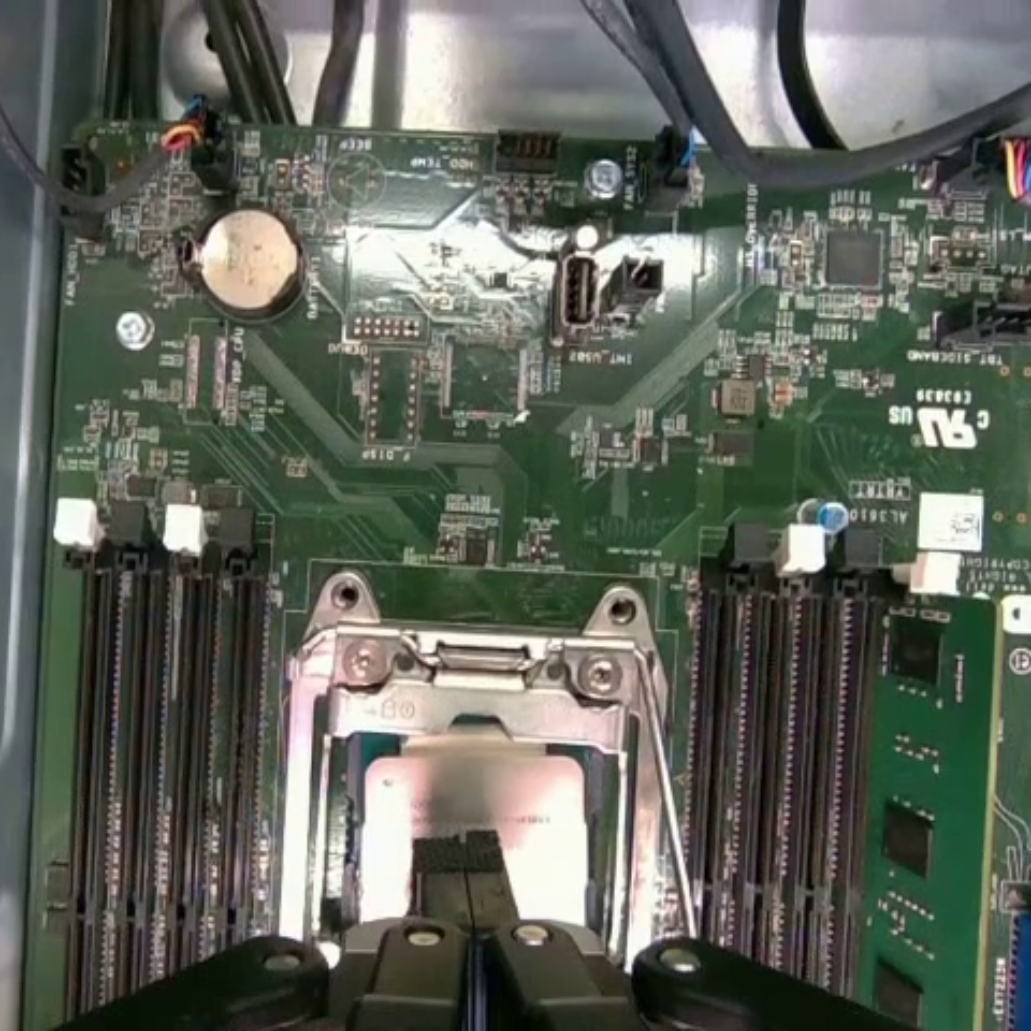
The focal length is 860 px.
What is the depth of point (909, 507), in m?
0.172
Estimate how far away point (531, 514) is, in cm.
17.3
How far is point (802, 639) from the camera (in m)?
0.168
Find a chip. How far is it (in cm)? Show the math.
Location: (851, 248)
Edge pixels: (825, 258), (881, 258)
Size in pixels = 881 - 825 = 56 px
Physical size ~ 1.1 cm
Depth = focal length * physical size / size in pixels = 860 * 1.1 / 56 = 16.9 cm
